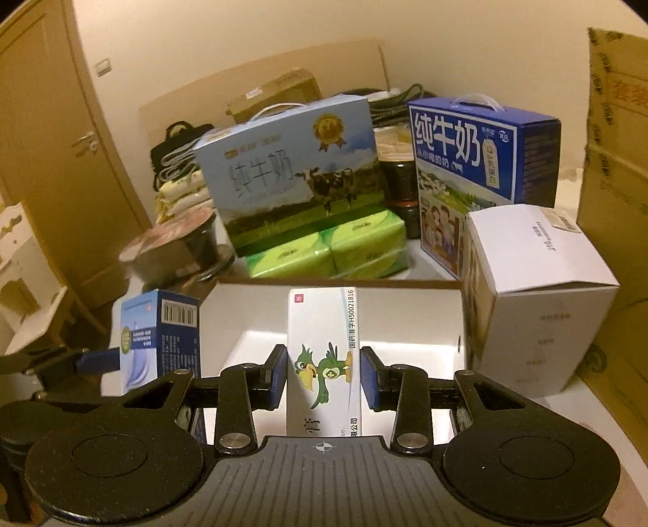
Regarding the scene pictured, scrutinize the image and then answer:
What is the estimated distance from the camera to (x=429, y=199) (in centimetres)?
46.6

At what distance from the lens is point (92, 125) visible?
1.10 metres

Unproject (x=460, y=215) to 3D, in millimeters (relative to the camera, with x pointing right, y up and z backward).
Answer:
(198, 94, -402)

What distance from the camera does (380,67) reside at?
138.4 cm

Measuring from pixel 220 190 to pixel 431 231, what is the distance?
0.36 meters

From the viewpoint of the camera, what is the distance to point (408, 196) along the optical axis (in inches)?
20.89

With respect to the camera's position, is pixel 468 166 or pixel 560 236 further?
pixel 468 166

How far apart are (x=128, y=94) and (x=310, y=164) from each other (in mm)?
1411

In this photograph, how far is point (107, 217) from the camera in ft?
4.60

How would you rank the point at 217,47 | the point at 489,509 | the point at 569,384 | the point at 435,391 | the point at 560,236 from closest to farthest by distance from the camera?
the point at 489,509
the point at 435,391
the point at 560,236
the point at 569,384
the point at 217,47

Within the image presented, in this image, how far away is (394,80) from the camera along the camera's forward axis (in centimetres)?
139.0

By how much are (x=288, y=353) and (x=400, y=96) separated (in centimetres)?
135.5

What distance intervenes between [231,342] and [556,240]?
0.46 metres

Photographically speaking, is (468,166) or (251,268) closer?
(468,166)

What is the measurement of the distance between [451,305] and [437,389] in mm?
270

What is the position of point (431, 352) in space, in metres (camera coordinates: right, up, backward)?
(0.144, -0.097, -0.380)

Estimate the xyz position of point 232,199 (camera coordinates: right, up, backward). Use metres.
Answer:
(-0.142, 0.124, -0.440)

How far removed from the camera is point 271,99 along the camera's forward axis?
115.6cm

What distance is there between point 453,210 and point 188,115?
4.534ft

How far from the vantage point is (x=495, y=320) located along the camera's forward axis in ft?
0.72

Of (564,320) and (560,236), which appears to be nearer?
(564,320)

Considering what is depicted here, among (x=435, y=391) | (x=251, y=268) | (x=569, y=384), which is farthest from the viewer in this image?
(x=251, y=268)

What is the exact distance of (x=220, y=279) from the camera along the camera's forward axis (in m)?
0.43
